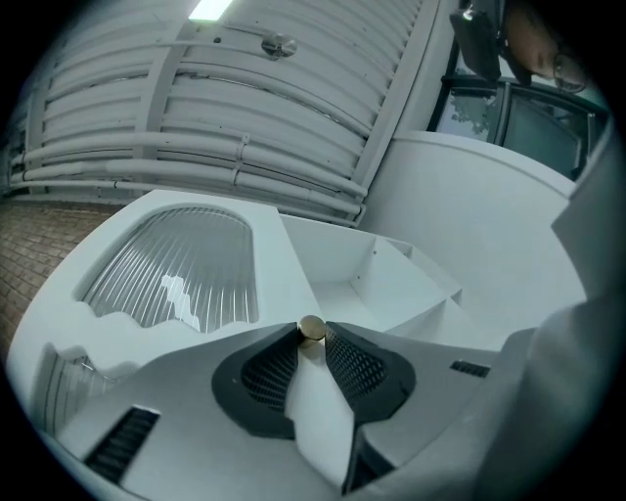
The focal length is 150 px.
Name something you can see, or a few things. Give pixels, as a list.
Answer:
- small brass knob (311, 329)

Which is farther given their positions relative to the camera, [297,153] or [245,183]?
[297,153]

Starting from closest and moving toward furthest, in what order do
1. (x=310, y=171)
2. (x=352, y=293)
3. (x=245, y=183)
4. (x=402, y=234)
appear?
(x=352, y=293) < (x=245, y=183) < (x=310, y=171) < (x=402, y=234)

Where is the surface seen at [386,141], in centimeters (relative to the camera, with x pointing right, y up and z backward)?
(68.1, 100.9, -109.9)

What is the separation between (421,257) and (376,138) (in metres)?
1.220

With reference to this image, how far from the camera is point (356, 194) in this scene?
1.119m

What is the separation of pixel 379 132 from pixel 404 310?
1525 millimetres

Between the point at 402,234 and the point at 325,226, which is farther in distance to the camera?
the point at 402,234

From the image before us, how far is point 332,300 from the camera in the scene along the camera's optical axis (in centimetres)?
52.5

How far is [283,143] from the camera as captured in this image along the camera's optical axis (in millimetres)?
1054

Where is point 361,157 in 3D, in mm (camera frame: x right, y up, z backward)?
(488, 945, -1310)

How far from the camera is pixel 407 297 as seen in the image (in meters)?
0.417

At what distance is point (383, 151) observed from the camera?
3.778ft

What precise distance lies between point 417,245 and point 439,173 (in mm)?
539

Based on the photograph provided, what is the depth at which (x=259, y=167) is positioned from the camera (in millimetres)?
843

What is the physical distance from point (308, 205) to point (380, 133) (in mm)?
1013

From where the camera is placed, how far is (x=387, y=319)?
0.464 metres

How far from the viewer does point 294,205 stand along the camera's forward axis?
1.034 meters
